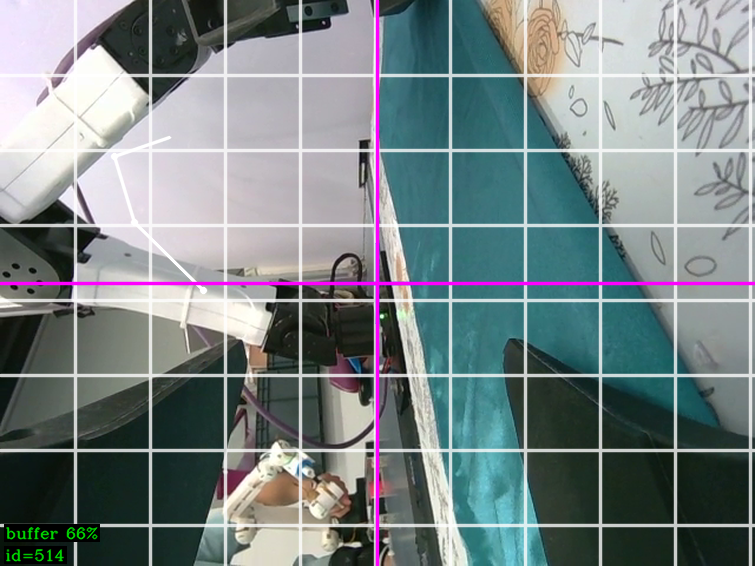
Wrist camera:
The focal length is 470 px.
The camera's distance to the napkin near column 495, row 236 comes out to 19.3 centimetres.
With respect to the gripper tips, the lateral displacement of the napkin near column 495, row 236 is 5.0 centimetres to the right.
